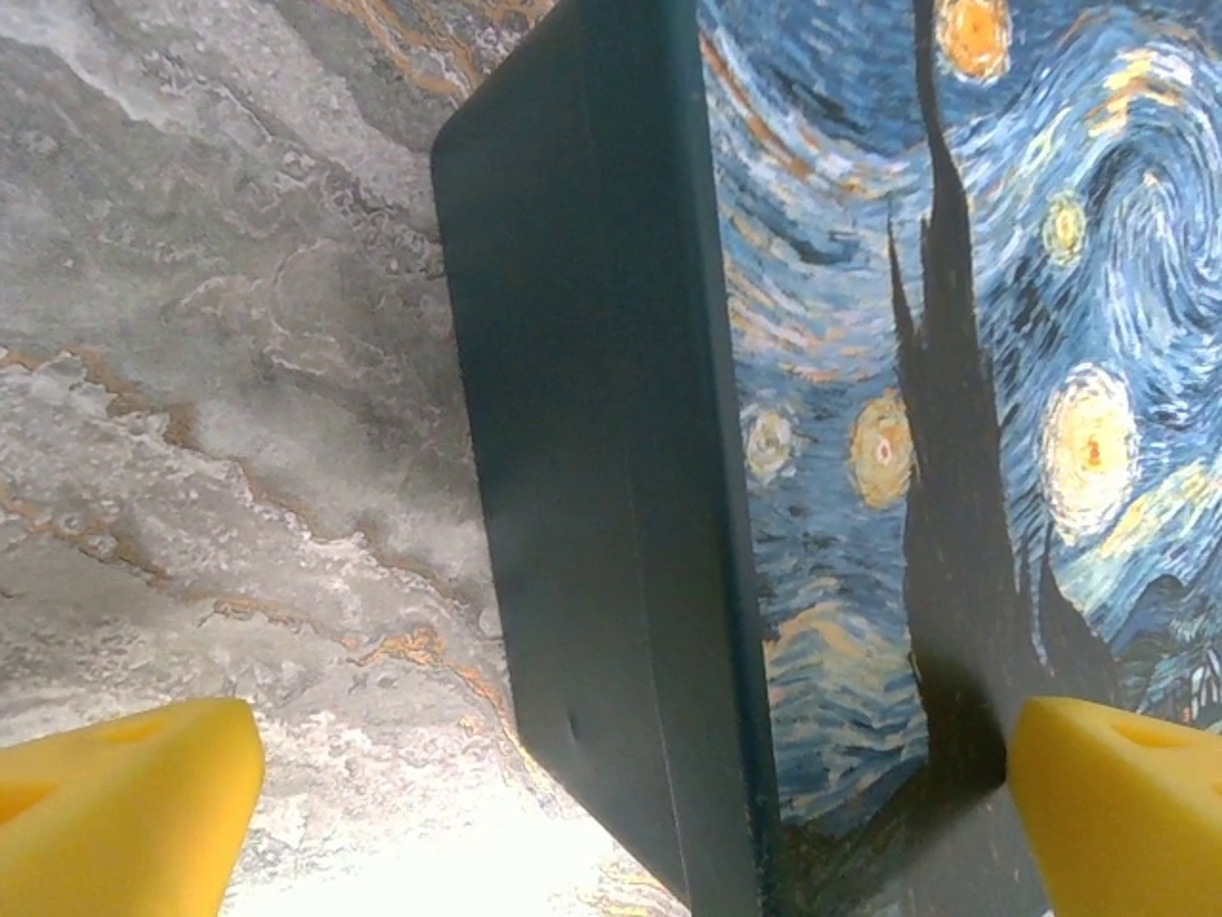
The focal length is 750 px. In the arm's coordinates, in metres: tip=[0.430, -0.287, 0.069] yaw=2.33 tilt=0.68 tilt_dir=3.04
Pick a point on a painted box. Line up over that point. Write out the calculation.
Painted box: pixel (888, 306)
Where the gripper would land: (630, 741)
Offset right in the picture: about 0.014 m
Offset up in the picture: about 0.051 m
Picture right, in the arm's axes = (cos(yaw), sin(yaw)) = (cos(2.33), sin(2.33)) = (-0.688, 0.725)
Picture up, in the arm's axes = (-sin(yaw), cos(yaw)) = (-0.725, -0.688)
Move = offset right * picture right + offset up * picture up = 0.014 * (-0.688, 0.725) + 0.051 * (-0.725, -0.688) = (-0.047, -0.025) m
Target = tip + move = (0.430, -0.287) + (-0.047, -0.025) = (0.383, -0.312) m
Distance to move = sqrt((-0.047)^2 + (-0.025)^2) = 0.053 m
Already lined up (within 0.02 m)? 0.053 >= 0.02, so no
